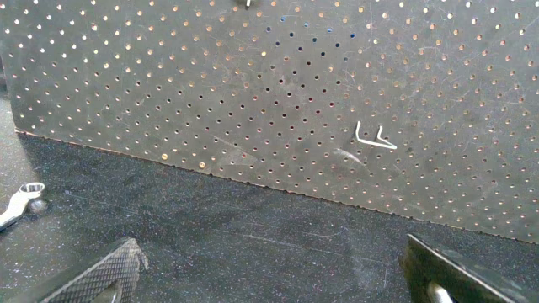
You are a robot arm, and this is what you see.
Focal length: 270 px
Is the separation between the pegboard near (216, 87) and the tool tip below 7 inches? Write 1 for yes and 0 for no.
0

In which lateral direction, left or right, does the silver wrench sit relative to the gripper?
Left.

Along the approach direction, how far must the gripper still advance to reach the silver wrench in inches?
About 6.1 inches.

